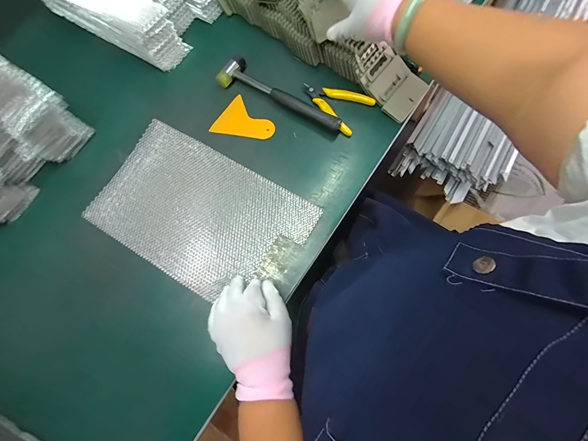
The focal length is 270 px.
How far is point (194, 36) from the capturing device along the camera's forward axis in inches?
21.18

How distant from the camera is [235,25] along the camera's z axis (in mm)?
528

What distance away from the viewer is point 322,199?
1.405ft

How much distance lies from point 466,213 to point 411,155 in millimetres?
182

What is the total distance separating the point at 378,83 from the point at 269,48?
21.7cm

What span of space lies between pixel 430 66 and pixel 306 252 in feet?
0.955

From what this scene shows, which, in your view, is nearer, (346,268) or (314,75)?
(346,268)

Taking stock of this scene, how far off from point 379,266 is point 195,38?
547 mm

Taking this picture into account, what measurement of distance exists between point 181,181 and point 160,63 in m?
0.236

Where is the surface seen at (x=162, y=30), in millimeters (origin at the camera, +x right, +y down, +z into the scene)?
(-233, -334, 482)

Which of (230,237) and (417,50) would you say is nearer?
(417,50)

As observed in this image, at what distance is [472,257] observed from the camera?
21.1 centimetres

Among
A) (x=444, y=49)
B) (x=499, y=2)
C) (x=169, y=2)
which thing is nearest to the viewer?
(x=444, y=49)

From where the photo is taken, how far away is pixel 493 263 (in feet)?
0.652

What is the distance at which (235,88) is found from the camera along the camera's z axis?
490 millimetres

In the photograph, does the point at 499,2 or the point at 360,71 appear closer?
the point at 360,71

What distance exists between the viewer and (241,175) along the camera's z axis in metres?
0.438

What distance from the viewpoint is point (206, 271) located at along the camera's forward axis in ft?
1.343

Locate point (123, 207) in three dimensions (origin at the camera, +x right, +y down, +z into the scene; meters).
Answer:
(-0.280, -0.021, 0.447)

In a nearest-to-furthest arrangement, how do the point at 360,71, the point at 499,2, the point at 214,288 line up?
1. the point at 214,288
2. the point at 360,71
3. the point at 499,2

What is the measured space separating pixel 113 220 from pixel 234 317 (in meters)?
0.275

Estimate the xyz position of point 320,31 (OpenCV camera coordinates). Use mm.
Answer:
(45, -314, 454)

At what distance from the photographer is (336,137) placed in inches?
18.02
